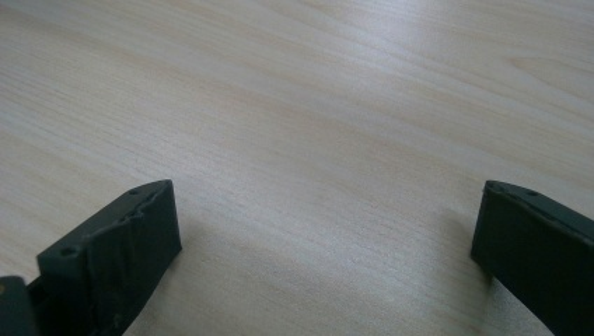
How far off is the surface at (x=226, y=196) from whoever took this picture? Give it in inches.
4.3 in.
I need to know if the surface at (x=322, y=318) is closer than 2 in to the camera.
No.
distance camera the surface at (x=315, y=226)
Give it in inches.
4.2 in.
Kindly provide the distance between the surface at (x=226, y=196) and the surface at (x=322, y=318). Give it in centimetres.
5.2 cm.
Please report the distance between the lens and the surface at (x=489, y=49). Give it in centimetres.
14.0 cm.
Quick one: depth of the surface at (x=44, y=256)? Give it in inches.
2.0 in.
